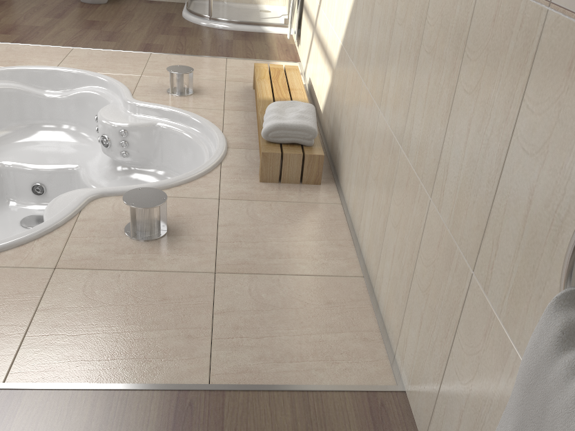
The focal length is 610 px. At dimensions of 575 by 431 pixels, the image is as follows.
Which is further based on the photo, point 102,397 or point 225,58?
point 225,58

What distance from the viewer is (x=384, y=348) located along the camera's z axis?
1732mm

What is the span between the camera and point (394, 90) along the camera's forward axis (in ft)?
5.94

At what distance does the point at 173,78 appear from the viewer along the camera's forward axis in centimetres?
339

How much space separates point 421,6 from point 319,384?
1.02m

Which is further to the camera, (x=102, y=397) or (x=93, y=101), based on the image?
(x=93, y=101)

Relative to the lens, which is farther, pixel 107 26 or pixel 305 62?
pixel 107 26

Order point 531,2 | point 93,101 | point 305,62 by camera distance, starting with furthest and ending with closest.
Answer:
point 305,62
point 93,101
point 531,2

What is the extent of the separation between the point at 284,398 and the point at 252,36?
3.67 metres

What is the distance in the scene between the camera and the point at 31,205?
11.3ft

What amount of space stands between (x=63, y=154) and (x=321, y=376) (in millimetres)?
2494

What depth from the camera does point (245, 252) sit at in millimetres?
2100

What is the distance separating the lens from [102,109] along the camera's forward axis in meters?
3.26

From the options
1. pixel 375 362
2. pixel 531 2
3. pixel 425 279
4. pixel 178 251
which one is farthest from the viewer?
pixel 178 251

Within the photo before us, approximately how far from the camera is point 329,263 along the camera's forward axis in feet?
6.85

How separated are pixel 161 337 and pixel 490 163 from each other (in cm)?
102

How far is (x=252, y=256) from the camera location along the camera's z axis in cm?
208

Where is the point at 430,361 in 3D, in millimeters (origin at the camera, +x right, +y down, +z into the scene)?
(331, 339, 1415)

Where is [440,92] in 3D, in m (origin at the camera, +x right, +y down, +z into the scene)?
(0.35, -0.29, 1.42)

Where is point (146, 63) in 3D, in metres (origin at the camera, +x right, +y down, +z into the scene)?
(-0.89, -0.97, 3.89)

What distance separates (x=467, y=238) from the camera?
1.23m

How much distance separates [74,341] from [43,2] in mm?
4284

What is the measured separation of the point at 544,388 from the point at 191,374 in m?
1.00
